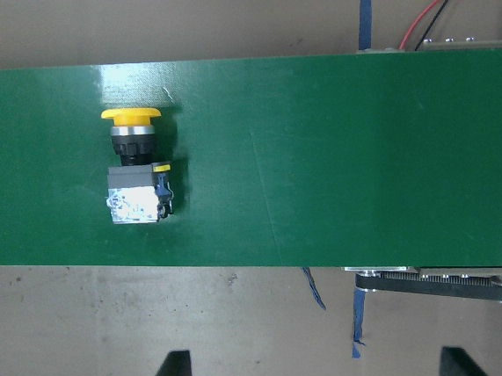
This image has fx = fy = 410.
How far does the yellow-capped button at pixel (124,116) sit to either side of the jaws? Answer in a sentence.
The lateral offset of the yellow-capped button at pixel (124,116) from the gripper fingertips is 12.2 centimetres to the left.
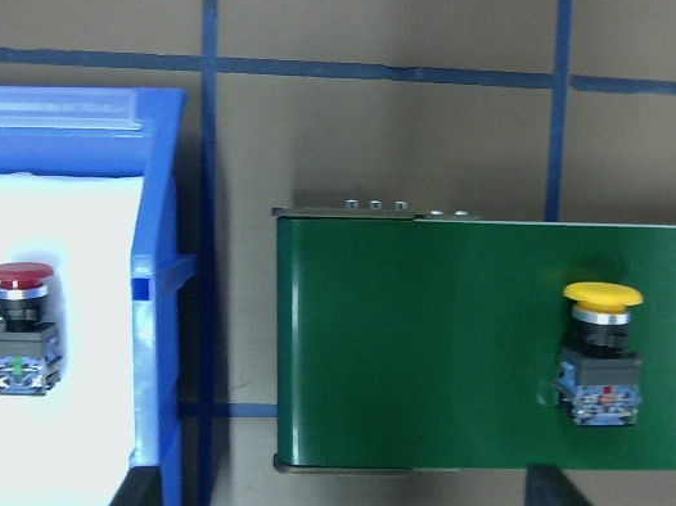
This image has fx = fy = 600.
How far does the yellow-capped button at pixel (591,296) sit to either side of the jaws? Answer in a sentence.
The lateral offset of the yellow-capped button at pixel (591,296) from the gripper fingertips is 15.2 centimetres to the right.
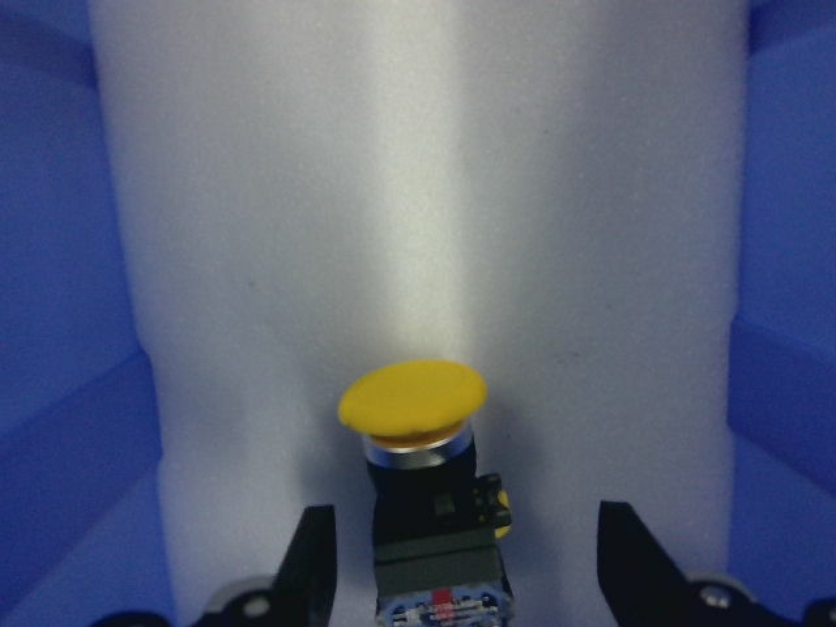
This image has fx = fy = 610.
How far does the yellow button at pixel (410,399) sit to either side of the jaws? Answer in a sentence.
The lateral offset of the yellow button at pixel (410,399) from the gripper fingertips is 1.4 centimetres to the left.
